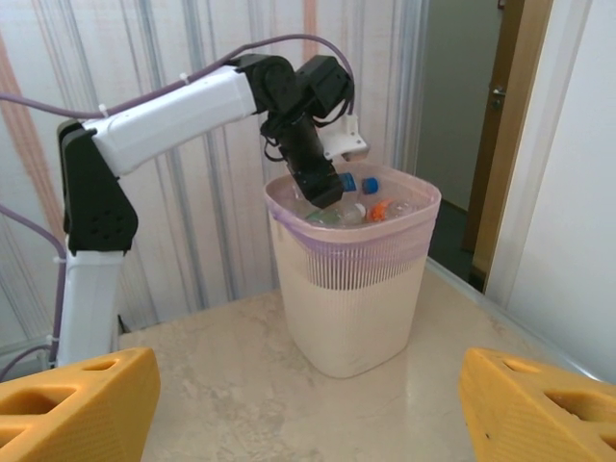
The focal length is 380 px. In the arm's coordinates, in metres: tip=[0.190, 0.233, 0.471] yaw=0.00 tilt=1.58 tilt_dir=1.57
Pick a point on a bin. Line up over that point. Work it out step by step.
Bin: pixel (351, 279)
Where the gripper would land: below the image
Gap right in the image ≈ 0.055 m
Gap up in the image ≈ 0.381 m
Image right, in the arm's axes = (cos(yaw), sin(yaw)) = (cos(0.00), sin(0.00)) = (1.000, 0.000)
Image up, in the arm's axes = (-sin(yaw), cos(yaw)) = (0.000, 1.000)
Move = gap right × image right + gap up × image up = 0.055 × (1.000, 0.000) + 0.381 × (0.000, 1.000) = (0.055, 0.381) m
New position = tip + move = (0.190, 0.233) + (0.055, 0.381) = (0.245, 0.614) m
Length of the move = √(0.055² + 0.381²) = 0.385 m
Lined up already (within 0.02 m)? 0.385 ≥ 0.02, so no
